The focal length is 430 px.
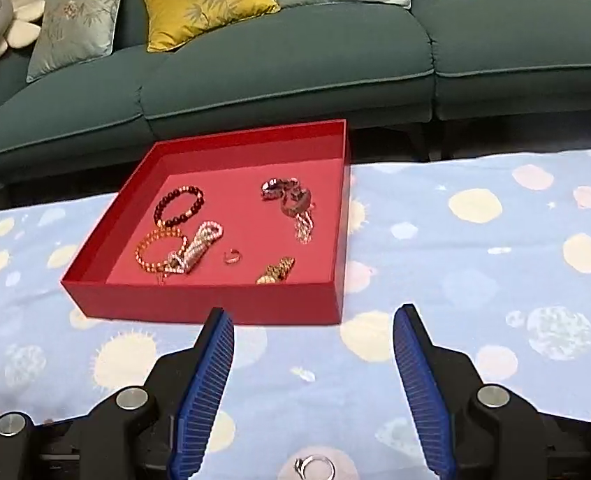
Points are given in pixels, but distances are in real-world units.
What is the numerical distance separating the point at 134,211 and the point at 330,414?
0.32m

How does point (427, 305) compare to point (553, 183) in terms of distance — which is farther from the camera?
point (553, 183)

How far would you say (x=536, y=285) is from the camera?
0.979ft

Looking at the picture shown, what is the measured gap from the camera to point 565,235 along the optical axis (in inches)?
12.87

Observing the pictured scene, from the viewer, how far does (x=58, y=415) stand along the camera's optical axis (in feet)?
0.95

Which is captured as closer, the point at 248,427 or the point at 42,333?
the point at 248,427

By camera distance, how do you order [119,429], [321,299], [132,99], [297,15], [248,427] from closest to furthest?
[119,429] < [248,427] < [321,299] < [132,99] < [297,15]

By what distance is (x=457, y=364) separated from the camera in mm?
90

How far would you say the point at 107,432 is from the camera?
68 mm

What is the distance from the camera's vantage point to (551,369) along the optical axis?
245mm

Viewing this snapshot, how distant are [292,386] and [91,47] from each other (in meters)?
1.38

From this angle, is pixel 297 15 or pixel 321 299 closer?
pixel 321 299

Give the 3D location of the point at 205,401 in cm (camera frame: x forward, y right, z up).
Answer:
(8.8, -2.0, -3.5)

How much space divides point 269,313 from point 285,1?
117.7 cm

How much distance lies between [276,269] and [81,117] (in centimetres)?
93.2

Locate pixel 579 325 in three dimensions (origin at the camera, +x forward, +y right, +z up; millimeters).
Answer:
(261, 206, -68)

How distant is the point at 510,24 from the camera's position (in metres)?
0.82

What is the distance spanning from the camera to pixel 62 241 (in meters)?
0.48

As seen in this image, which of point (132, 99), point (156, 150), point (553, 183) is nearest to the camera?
point (553, 183)

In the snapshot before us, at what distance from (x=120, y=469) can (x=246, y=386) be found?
241 mm

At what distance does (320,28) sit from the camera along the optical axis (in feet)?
3.17

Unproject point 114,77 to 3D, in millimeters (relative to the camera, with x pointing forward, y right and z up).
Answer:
(1060, -510, 442)

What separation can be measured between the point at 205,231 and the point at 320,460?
25.0 centimetres
